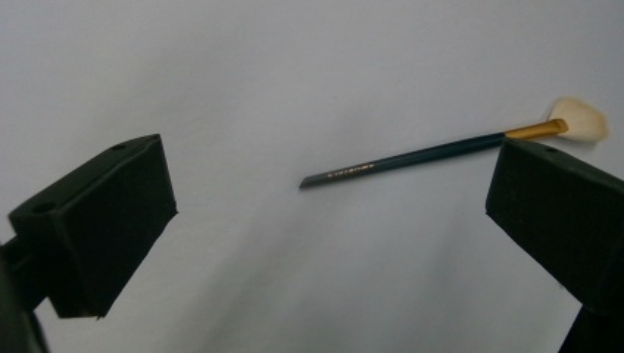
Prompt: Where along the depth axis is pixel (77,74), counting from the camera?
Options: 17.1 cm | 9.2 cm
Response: 17.1 cm

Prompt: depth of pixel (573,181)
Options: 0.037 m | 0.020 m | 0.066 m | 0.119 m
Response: 0.066 m

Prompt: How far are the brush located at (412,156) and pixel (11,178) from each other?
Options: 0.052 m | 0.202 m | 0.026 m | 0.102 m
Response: 0.202 m

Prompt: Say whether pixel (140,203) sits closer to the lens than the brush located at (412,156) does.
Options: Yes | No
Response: Yes

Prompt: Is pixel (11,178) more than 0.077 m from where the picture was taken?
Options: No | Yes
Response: Yes

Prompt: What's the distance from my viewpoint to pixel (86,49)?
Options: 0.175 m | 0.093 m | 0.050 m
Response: 0.175 m

